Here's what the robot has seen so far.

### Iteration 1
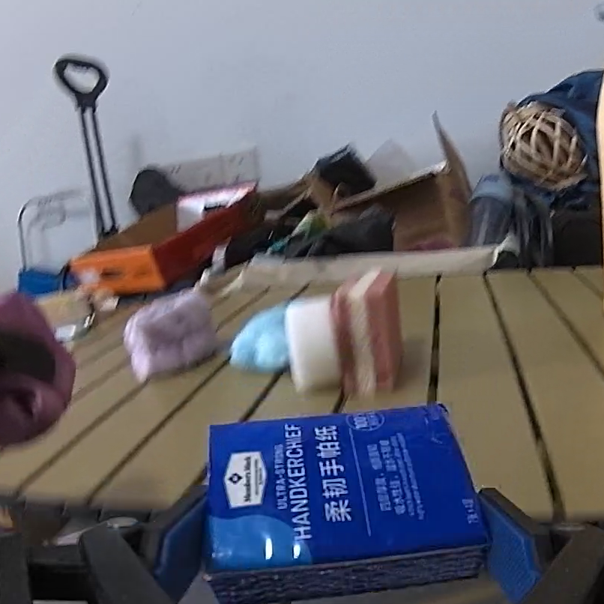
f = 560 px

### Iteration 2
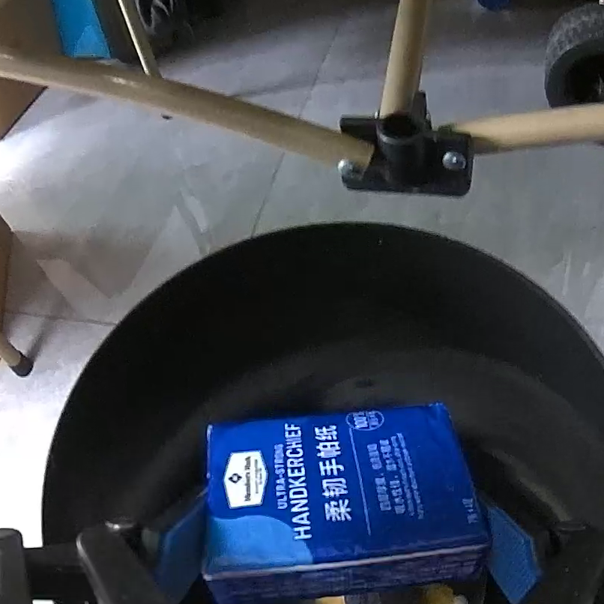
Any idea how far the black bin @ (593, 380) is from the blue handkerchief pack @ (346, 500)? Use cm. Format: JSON {"value_cm": 11.9}
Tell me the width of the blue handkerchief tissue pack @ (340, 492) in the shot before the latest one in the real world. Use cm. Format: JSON {"value_cm": 6.2}
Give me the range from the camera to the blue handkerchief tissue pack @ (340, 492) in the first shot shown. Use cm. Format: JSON {"value_cm": 12.5}
